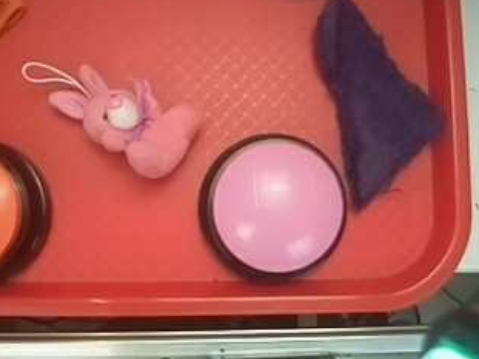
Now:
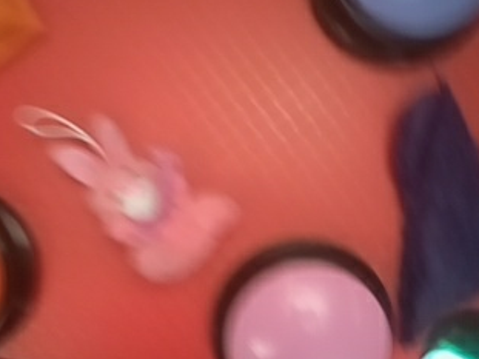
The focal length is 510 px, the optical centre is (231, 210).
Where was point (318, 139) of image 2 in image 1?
[255, 55]
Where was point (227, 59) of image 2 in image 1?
[173, 6]
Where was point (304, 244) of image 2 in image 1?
[259, 137]
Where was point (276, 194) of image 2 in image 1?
[230, 103]
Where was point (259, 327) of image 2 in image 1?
[237, 202]
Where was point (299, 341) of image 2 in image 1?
[267, 202]
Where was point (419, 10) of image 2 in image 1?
out of view
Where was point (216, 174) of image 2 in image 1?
[180, 95]
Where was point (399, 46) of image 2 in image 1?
out of view
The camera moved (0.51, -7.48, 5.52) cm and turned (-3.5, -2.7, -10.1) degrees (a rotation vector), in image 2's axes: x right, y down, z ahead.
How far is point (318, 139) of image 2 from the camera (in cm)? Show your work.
Same point in image 1: (255, 55)
Lens distortion: small
Without the rotation = (255, 55) rotated by (3.5, 2.7, 10.1) degrees = (310, 29)
Disparity in y = 29 - 139 = -110 px
Pixels from centre = 29 - 210 = -181 px
Depth = (focal length × move down - pixels from centre × move ahead) / disparity = (510 × (-7.48) - (-181) × 5.52) / (-110) = (-3814.8 - (-999.12)) / (-110) = -2815.68 / (-110) = 25.6 cm
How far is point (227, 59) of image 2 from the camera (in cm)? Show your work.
Same point in image 1: (173, 6)
Lens distortion: small
Without the rotation = (173, 6) rotated by (3.5, 2.7, 10.1) degrees = (236, -35)
Disparity in y = -35 - 59 = -94 px
Pixels from centre = -35 - 210 = -245 px
Depth = (focal length × move down - pixels from centre × move ahead) / disparity = (510 × (-7.48) - (-245) × 5.52) / (-94) = (-3814.8 - (-1352.4)) / (-94) = -2462.4 / (-94) = 26.2 cm
